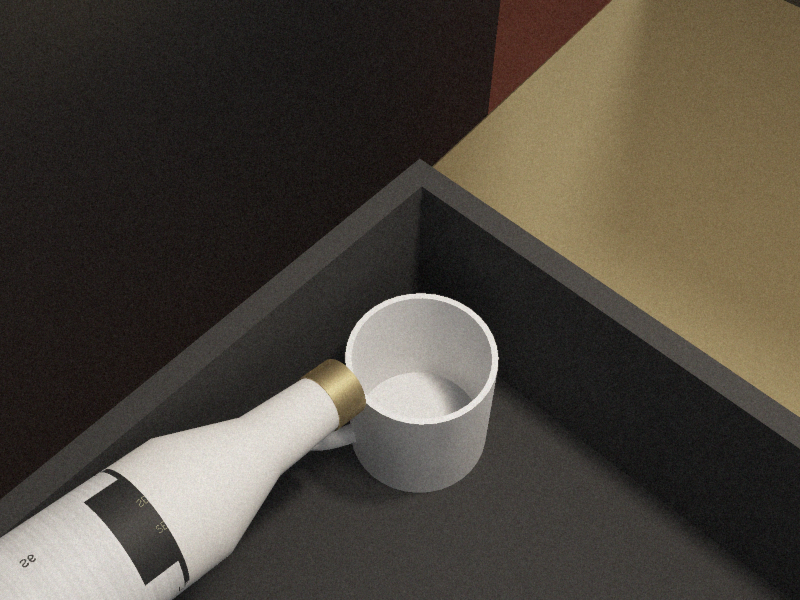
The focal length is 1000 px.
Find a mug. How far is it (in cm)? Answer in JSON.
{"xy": [420, 380], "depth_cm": 57.3}
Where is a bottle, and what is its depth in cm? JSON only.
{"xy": [173, 501], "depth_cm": 39.4}
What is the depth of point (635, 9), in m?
0.77
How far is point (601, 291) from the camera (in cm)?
47.1
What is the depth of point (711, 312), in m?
0.61
